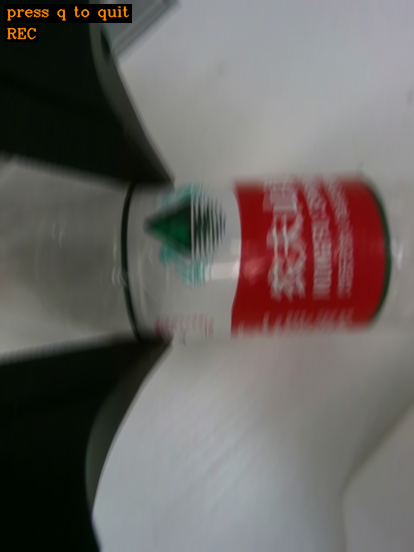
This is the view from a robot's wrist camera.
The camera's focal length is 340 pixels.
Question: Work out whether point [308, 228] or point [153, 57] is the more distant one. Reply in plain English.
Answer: Point [153, 57], I'd say.

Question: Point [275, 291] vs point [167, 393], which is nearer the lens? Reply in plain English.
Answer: Going with point [275, 291].

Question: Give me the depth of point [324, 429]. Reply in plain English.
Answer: 16.2 cm from the camera.

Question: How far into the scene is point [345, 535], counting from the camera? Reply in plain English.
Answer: That's 15.5 cm.

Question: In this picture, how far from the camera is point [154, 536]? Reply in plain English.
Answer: About 15.9 cm.

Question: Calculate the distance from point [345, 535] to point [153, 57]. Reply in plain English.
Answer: The distance is about 26.2 cm.

